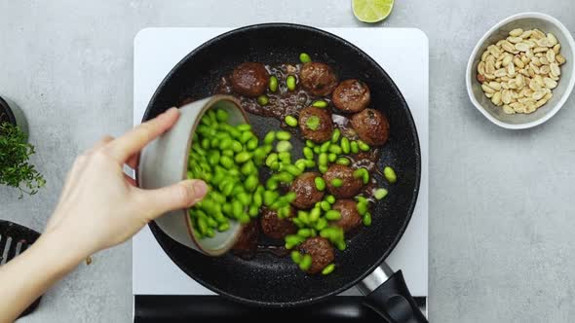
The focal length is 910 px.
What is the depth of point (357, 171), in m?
0.945
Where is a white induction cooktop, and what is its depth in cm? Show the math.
Pixel: (369, 40)
Edge pixels: (135, 235), (428, 113)
Span in the image = √((428 - 135)² + (235 - 113)²) = 317 px
Physical span ≈ 33.6 cm
Distance = focal length · physical span / span in the image = 910 · 33.6 / 317 = 96.5 cm
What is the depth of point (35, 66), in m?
1.019
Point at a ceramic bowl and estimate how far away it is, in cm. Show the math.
Pixel: (173, 171)
Edge pixels: (185, 105), (187, 245)
Span in the image = √((187 - 185)² + (245 - 105)²) = 140 px
Physical span ≈ 12.3 cm
Distance = focal length · physical span / span in the image = 910 · 12.3 / 140 = 80.0 cm
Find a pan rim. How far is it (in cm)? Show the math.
Pixel: (411, 203)
Edge pixels: (267, 22), (320, 301)
Span in the image = √((320 - 267)² + (301 - 22)²) = 284 px
Physical span ≈ 27.9 cm
Distance = focal length · physical span / span in the image = 910 · 27.9 / 284 = 89.4 cm
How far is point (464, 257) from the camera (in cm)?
100.2
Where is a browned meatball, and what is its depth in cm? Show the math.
Pixel: (249, 79)
Edge pixels: (232, 82), (268, 76)
Span in the image = √((268 - 232)² + (82 - 76)²) = 36 px
Physical span ≈ 3.8 cm
Distance = focal length · physical span / span in the image = 910 · 3.8 / 36 = 96.1 cm
